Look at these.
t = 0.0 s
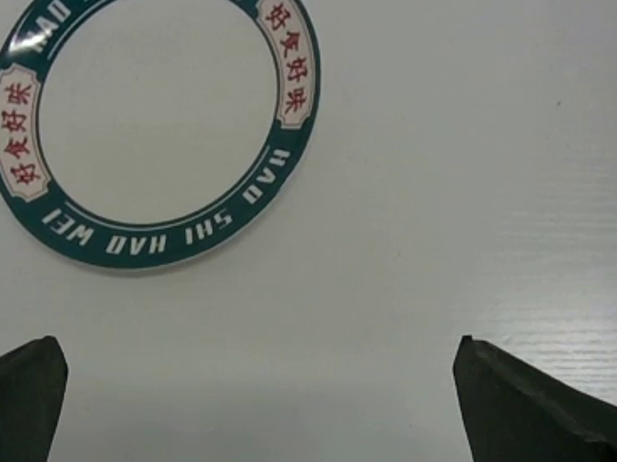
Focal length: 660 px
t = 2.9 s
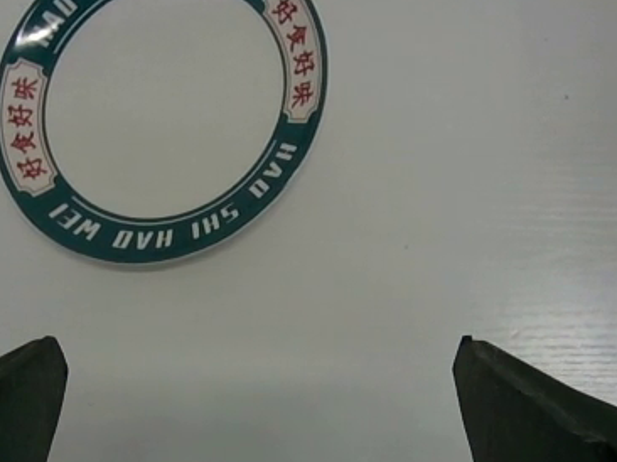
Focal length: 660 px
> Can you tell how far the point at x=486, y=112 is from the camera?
0.317 m
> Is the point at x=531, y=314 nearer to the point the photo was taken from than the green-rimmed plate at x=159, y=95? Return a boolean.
true
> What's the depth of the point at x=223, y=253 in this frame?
0.324 m
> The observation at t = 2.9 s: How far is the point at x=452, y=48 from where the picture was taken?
0.328 m
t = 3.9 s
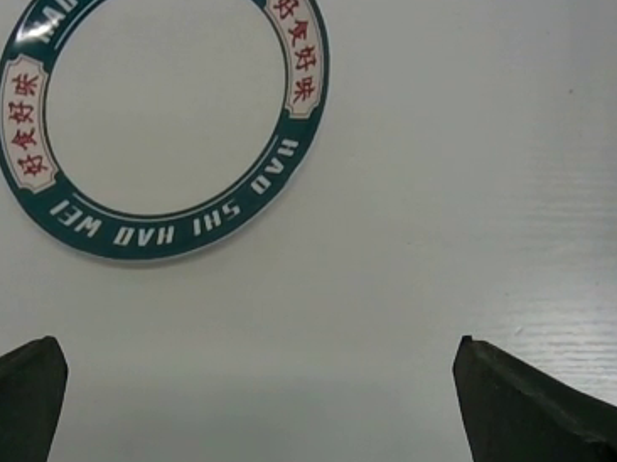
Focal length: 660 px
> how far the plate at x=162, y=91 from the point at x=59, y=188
0.074 m
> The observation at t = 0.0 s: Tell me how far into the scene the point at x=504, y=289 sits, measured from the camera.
0.297 m
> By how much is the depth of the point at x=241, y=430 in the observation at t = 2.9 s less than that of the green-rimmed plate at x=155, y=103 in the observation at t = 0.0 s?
0.048 m
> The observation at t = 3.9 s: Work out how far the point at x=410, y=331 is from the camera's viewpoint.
0.297 m
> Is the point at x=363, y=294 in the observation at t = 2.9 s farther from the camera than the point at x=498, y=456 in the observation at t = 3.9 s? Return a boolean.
true
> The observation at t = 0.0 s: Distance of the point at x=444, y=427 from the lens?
0.286 m
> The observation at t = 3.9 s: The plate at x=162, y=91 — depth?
0.347 m
